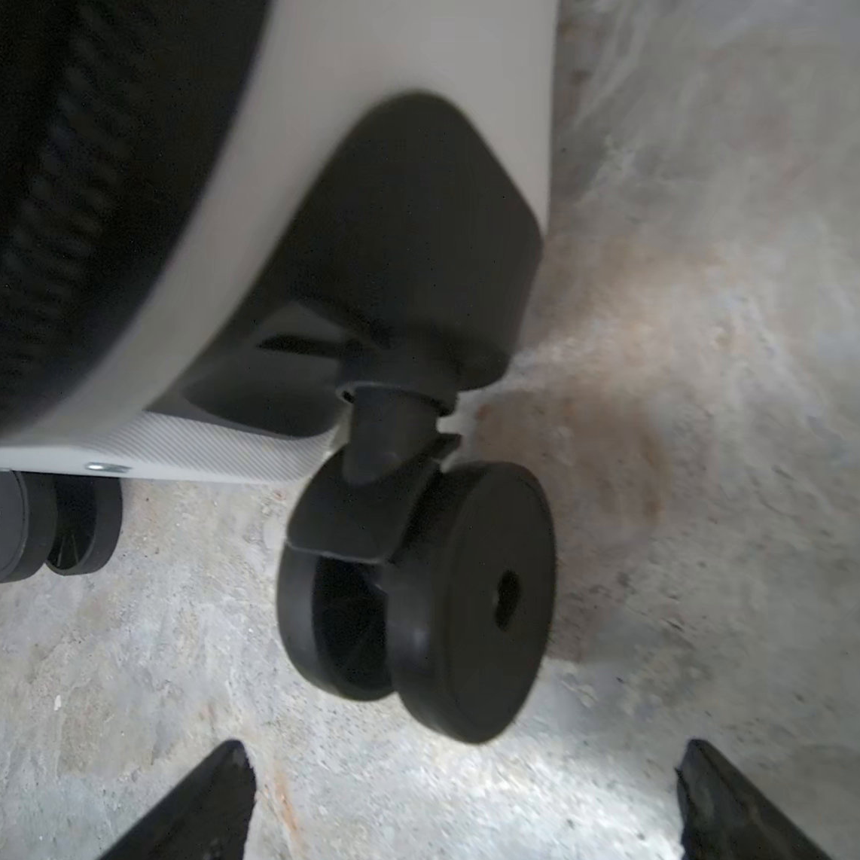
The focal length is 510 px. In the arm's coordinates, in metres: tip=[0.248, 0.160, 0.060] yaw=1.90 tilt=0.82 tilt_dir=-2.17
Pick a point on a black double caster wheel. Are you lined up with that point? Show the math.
Black double caster wheel: at (29, 519)
Spot straight below the gripper: (487, 742)
Gap right in the picture ≈ -0.225 m
Gap up in the picture ≈ 0.053 m
Picture right, in the arm's axes = (cos(yaw), sin(yaw)) = (cos(1.90), sin(1.90)) = (-0.323, 0.946)
Picture up, in the arm's axes = (-sin(yaw), cos(yaw)) = (-0.946, -0.323)
Move = gap right * picture right + gap up * picture up = -0.225 * (-0.323, 0.946) + 0.053 * (-0.946, -0.323) = (0.023, -0.230) m
Target = tip + move = (0.248, 0.160) + (0.023, -0.230) = (0.271, -0.070) m
Distance to move = sqrt(0.023^2 + (-0.230)^2) = 0.231 m
Lined up (within 0.02 m)? 0.231 >= 0.02, so no
